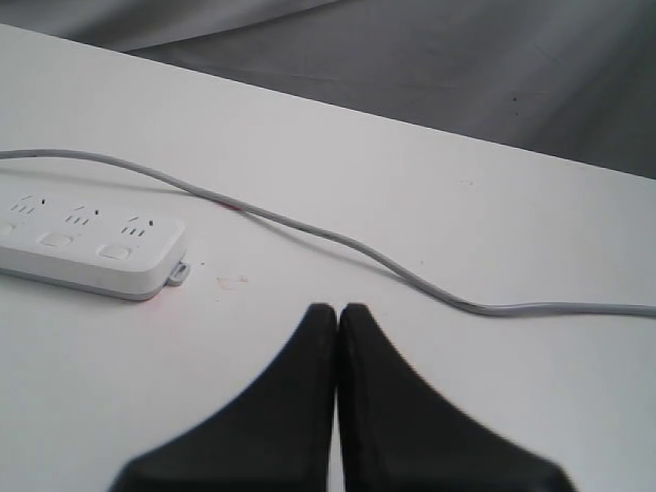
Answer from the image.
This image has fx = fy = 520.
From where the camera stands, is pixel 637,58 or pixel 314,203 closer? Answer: pixel 314,203
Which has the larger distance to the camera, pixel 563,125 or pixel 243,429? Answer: pixel 563,125
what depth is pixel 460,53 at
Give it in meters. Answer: 1.126 metres
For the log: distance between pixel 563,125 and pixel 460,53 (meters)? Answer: 0.282 metres
